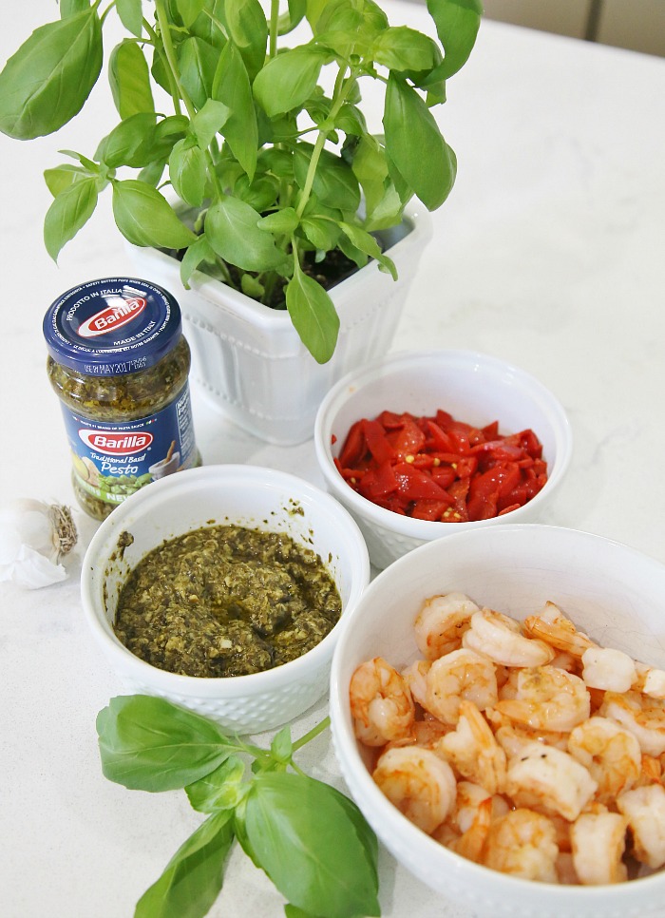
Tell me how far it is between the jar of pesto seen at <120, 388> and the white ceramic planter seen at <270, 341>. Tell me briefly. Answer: Just about 71 millimeters.
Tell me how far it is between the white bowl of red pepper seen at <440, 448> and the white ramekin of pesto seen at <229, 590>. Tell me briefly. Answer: Just about 125 millimeters.
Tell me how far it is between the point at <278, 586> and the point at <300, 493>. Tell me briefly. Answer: Just about 42 millimeters.
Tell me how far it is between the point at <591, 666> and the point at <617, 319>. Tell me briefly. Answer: Just about 276 millimeters.
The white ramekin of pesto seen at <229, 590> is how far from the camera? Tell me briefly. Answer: Roughly 604 millimeters from the viewpoint.
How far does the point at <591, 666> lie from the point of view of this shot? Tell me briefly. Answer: About 548 millimeters.
